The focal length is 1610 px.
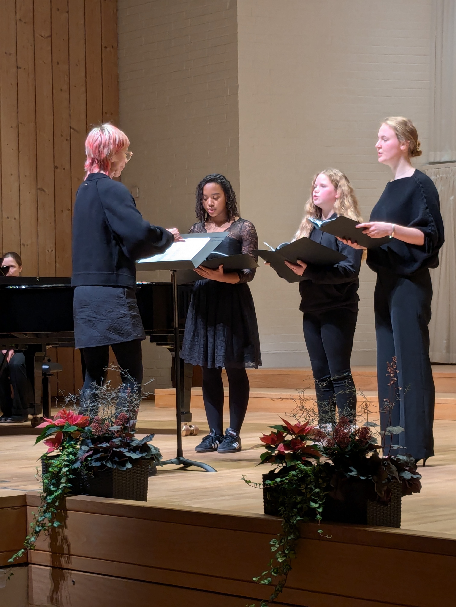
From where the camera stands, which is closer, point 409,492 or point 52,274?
point 409,492

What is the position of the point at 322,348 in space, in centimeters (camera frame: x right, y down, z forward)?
(47, 23, 806)

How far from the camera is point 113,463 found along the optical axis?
5587mm

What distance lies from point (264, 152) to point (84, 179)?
26.8ft

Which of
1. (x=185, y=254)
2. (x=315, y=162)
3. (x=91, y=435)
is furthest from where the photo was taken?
(x=315, y=162)

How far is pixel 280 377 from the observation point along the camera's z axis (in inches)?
547

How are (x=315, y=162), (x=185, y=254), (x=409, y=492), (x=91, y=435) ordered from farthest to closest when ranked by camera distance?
(x=315, y=162), (x=185, y=254), (x=91, y=435), (x=409, y=492)

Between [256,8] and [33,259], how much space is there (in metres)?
3.14

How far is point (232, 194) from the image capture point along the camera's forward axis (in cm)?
832

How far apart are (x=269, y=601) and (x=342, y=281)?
3.13 metres

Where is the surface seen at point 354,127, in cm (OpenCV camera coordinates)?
(118, -165, 1502)

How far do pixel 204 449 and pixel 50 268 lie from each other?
7323 millimetres

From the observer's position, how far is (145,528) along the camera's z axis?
5.30 meters

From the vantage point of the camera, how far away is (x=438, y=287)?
14978mm

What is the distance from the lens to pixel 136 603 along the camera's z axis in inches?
208

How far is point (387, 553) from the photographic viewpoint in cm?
433

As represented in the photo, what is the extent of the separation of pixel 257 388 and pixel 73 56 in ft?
13.6

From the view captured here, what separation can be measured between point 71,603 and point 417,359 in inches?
84.0

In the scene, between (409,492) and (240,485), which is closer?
(409,492)

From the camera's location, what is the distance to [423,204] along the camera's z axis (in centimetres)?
699

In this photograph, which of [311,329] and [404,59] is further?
[404,59]

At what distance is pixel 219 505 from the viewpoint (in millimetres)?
5618

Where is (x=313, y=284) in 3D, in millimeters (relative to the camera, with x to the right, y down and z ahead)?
(421, -95, 7932)
